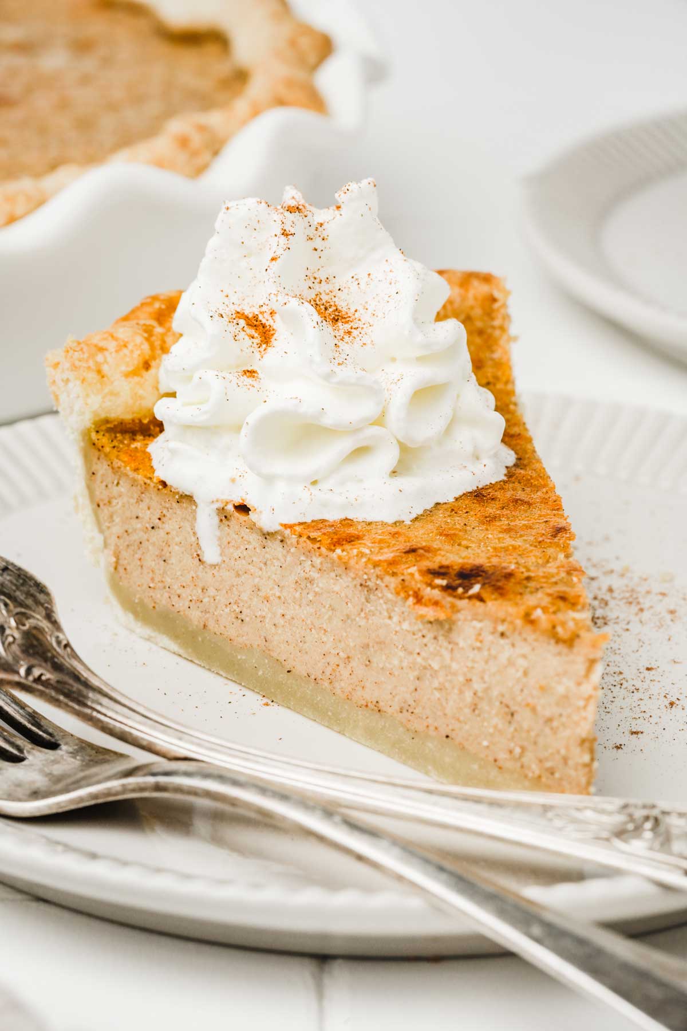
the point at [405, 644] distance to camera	28 cm
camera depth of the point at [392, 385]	30 cm
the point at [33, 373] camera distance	39 cm
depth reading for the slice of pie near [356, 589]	28 cm
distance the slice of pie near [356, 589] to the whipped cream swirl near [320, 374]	4 cm
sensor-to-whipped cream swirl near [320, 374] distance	29 cm
